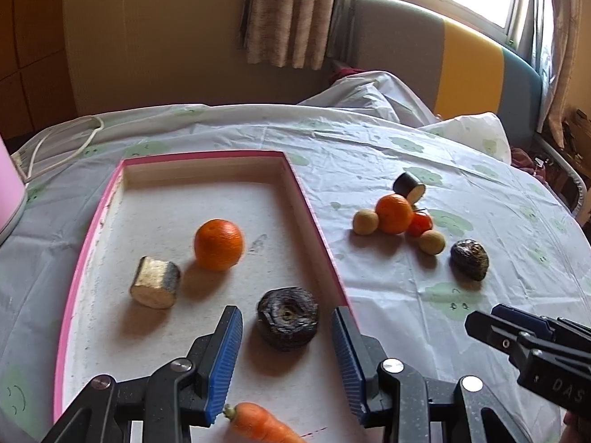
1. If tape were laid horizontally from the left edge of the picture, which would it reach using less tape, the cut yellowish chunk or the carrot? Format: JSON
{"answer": "the cut yellowish chunk"}
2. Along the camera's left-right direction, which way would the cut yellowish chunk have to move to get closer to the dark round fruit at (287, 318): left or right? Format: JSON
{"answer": "right"}
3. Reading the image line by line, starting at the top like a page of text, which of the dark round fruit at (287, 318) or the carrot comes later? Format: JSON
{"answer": "the carrot"}
